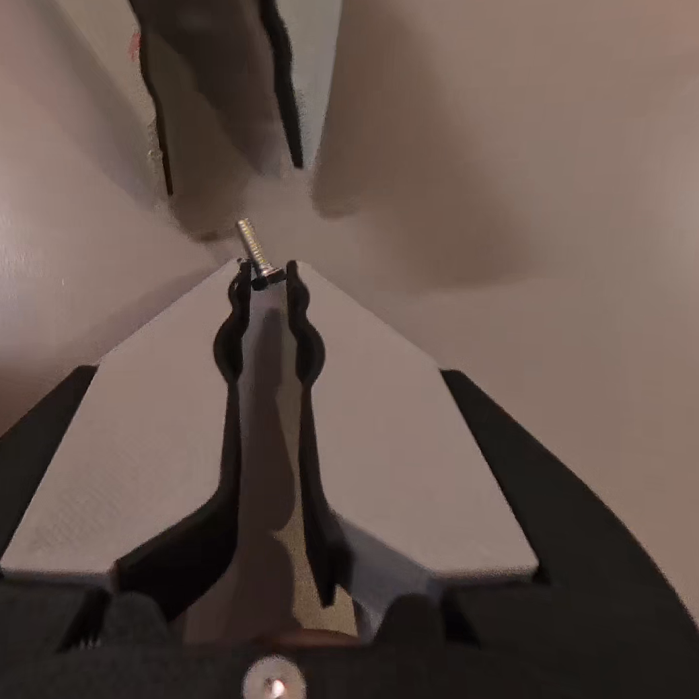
Question: Is point (595,447) nearer to the camera than point (90,42), or the other way round?
(1) point (595,447)
(2) point (90,42)
Answer: (2)

Question: What's the distance from my viewpoint to point (566,160)?
(1) 48.9 cm
(2) 20.8 cm
(3) 31.9 cm
(4) 75.0 cm
Answer: (2)

Question: Point (595,447) from point (585,313), distance?
(1) 17.3 cm
(2) 4.4 cm
(3) 8.7 cm
Answer: (2)

Question: Tell me the distance between the camera and point (585,313).
(1) 19.6 cm
(2) 28.5 cm
Answer: (1)

Question: If you measured from the camera, how much farther would point (523,379) be than point (112,335)?
(1) 1.8 cm
(2) 5.3 cm
(3) 1.0 cm
(4) 3.1 cm
Answer: (4)

Question: Point (313,321) closer than 20 cm to the lens?
(1) Yes
(2) No
Answer: (1)

